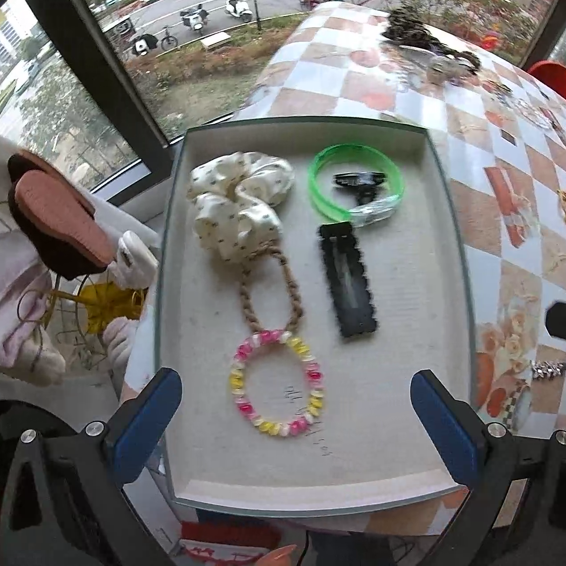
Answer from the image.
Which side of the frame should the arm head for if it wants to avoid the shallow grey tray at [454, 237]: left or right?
left
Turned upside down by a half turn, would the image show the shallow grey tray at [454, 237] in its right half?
no
